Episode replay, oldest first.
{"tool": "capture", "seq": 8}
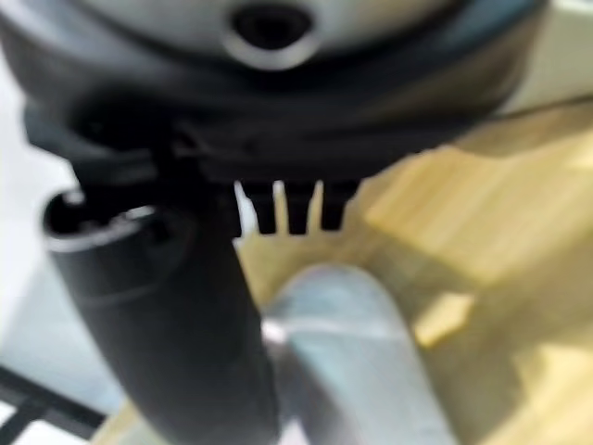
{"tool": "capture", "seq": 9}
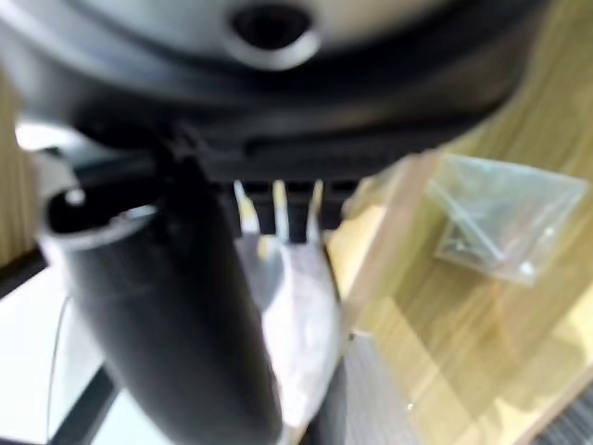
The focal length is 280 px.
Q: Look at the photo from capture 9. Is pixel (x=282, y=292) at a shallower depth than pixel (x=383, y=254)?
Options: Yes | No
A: No
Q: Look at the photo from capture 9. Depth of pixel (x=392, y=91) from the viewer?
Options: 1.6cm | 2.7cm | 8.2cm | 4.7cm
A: 4.7cm
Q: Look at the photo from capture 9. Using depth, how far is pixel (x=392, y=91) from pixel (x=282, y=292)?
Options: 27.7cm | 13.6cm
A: 13.6cm
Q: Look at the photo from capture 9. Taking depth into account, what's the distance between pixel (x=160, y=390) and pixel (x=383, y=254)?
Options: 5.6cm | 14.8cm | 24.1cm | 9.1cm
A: 9.1cm
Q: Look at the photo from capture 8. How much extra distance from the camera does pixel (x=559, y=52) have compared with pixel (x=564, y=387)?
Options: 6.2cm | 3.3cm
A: 3.3cm
